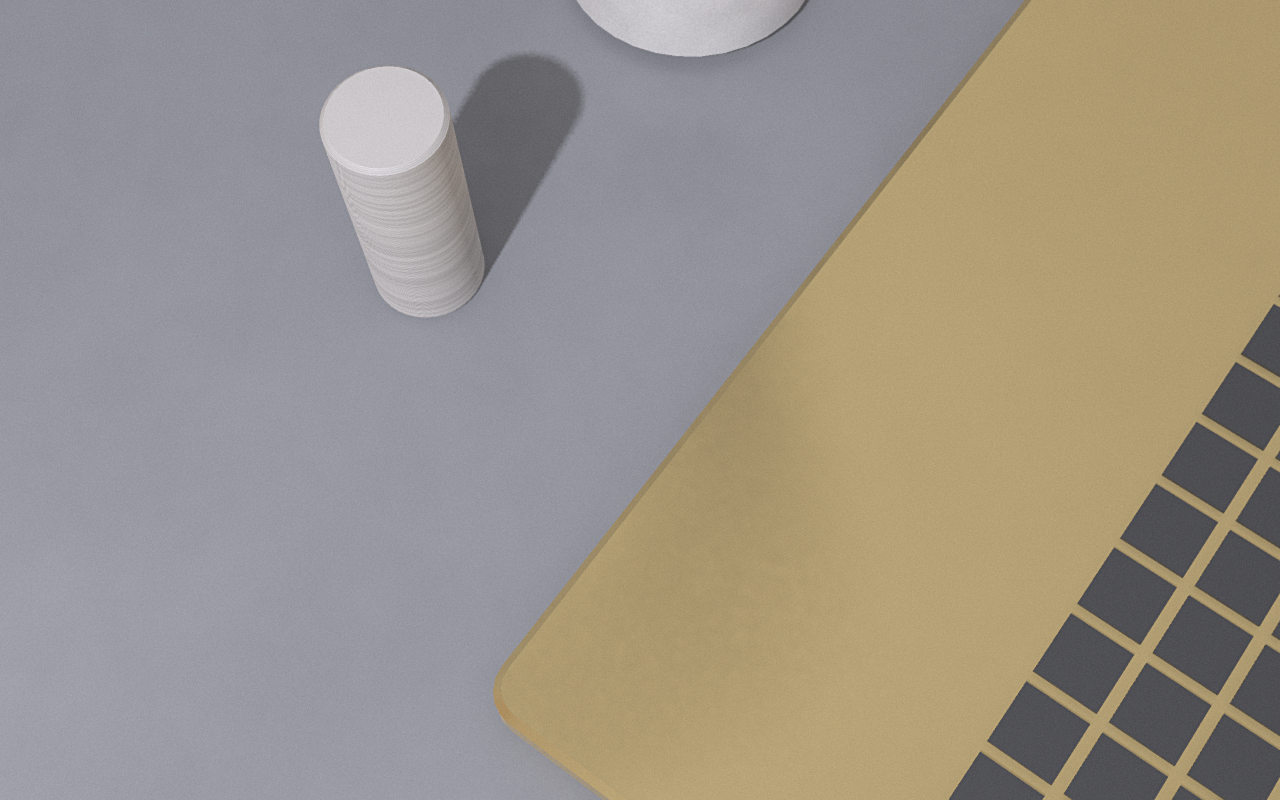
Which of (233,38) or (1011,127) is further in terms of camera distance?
(233,38)

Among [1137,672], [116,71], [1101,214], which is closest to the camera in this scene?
[1137,672]

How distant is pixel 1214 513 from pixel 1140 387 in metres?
0.034

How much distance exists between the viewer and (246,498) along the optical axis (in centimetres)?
38.8

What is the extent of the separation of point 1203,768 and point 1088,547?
0.053 metres

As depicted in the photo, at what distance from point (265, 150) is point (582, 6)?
3.68 inches

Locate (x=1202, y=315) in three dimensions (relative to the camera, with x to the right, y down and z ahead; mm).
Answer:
(135, -20, 388)

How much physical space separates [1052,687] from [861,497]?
5.9 cm

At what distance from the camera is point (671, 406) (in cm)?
39.5

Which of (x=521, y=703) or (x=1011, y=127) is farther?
(x=1011, y=127)

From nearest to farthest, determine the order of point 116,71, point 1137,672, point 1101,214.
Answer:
point 1137,672 → point 1101,214 → point 116,71

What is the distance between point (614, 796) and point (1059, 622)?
0.347ft

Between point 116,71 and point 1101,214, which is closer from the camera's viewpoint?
point 1101,214

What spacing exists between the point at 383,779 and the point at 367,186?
13.1cm

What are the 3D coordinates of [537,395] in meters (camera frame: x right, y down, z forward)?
(-0.025, -0.001, 0.397)

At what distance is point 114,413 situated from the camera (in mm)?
397

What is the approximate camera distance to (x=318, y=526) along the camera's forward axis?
38.4cm

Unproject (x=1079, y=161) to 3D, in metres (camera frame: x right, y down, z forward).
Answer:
(0.111, -0.060, 0.406)

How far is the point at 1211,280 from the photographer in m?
0.392

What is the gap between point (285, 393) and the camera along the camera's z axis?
0.398 metres

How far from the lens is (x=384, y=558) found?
0.381 meters

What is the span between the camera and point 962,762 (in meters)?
0.347

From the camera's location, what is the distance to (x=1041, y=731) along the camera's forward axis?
1.141 feet
